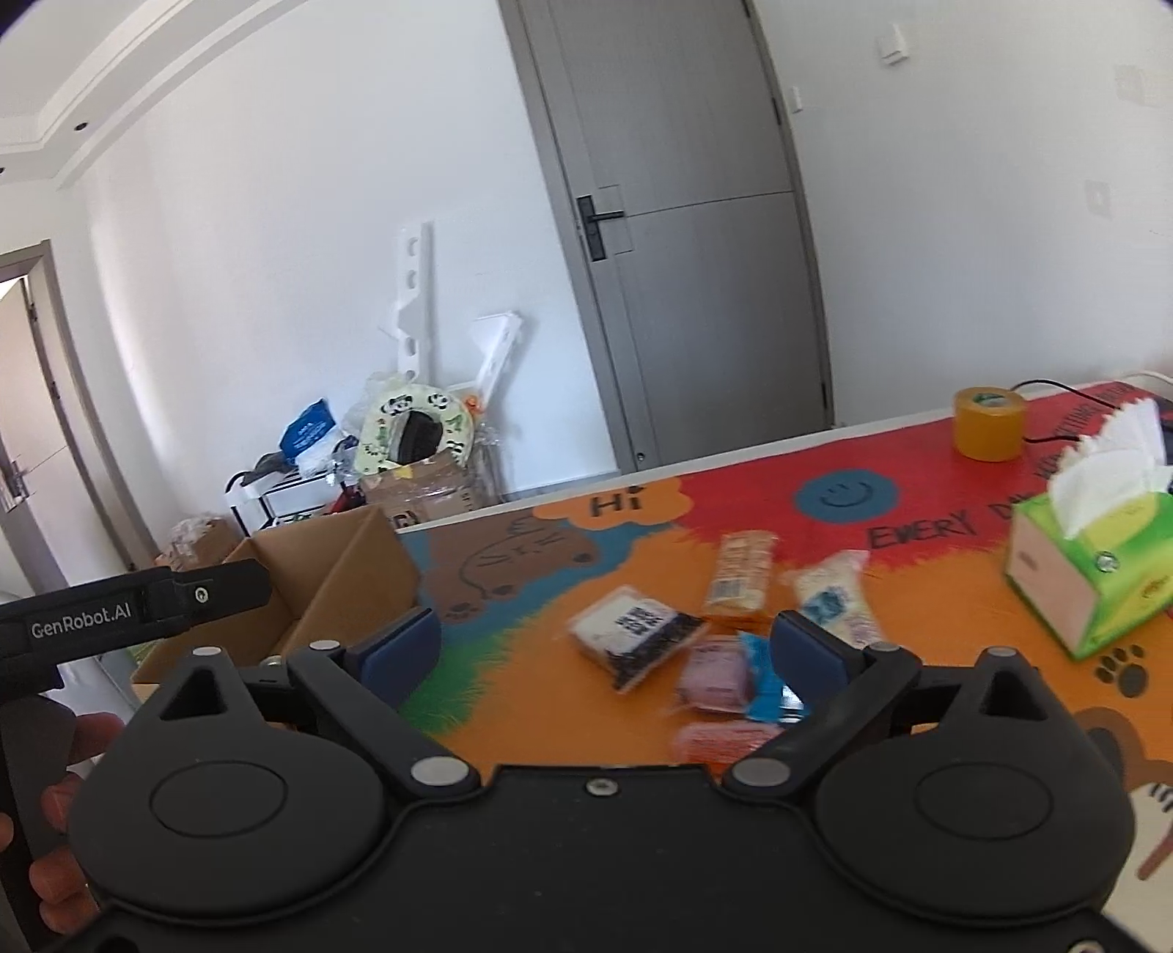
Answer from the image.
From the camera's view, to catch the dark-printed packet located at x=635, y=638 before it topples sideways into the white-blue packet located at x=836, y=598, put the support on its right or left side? right
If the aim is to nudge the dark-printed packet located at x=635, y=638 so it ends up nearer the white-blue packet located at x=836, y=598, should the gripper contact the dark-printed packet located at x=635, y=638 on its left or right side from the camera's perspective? left
